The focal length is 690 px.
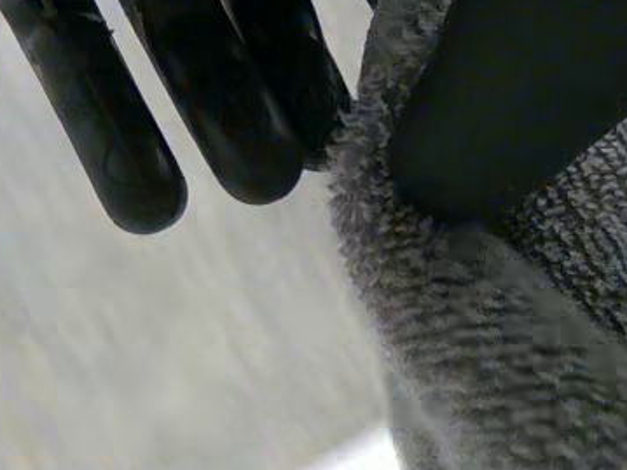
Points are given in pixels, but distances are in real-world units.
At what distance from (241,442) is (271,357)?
8.3 centimetres

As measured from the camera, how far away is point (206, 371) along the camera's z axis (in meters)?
0.643

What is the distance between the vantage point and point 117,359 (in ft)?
2.031

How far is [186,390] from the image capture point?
637 mm

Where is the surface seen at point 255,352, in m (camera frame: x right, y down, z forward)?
(-0.054, 0.111, 0.657)

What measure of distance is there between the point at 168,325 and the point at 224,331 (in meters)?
0.052

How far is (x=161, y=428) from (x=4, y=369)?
5.66 inches

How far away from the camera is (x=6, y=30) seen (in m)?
0.591

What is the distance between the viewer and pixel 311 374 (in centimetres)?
67.5

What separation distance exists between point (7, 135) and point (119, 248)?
0.135m

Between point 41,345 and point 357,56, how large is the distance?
1.323 ft

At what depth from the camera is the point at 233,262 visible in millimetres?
651

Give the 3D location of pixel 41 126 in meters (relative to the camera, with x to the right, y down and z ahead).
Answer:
(-0.236, -0.094, 0.599)

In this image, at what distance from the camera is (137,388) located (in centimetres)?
62.4

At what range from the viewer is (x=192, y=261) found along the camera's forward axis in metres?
0.640

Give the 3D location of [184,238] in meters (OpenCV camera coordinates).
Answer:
(-0.118, 0.003, 0.637)

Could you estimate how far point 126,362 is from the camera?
0.621m

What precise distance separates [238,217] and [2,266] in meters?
0.207
